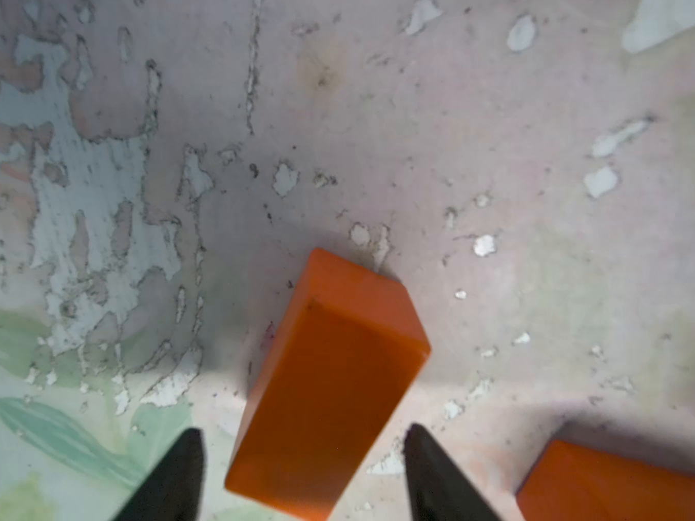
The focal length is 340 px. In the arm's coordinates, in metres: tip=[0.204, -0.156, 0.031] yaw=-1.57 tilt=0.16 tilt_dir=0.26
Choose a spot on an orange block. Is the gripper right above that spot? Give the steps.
Orange block: pixel (582, 483)
Going straight down, the gripper lands at: (306, 421)
Offset right in the picture ≈ 0.080 m
Offset up in the picture ≈ -0.021 m
Picture right, in the arm's axes = (cos(yaw), sin(yaw)) = (cos(-1.57), sin(-1.57)) = (0.001, -1.000)
Picture up, in the arm's axes = (-sin(yaw), cos(yaw)) = (1.000, 0.001)
Move = offset right × picture right + offset up × picture up = 0.080 × (0.001, -1.000) + (-0.021) × (1.000, 0.001) = (-0.021, -0.080) m
Target = tip + move = (0.204, -0.156) + (-0.021, -0.080) = (0.183, -0.236) m
Distance to move = √((-0.021)² + (-0.080)²) = 0.083 m
Lined up (within 0.02 m)? 0.083 ≥ 0.02, so no
